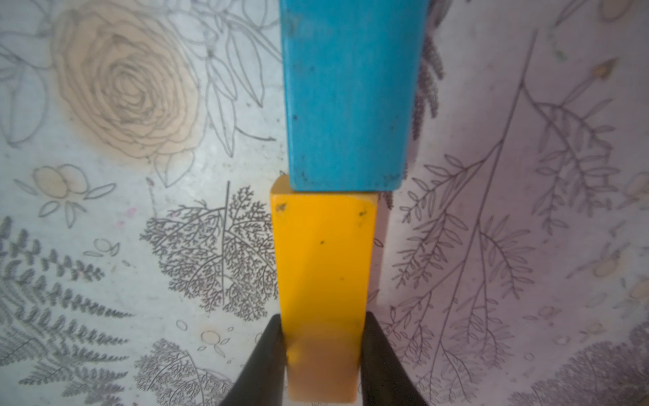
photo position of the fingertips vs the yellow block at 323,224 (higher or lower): lower
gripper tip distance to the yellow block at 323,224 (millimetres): 53
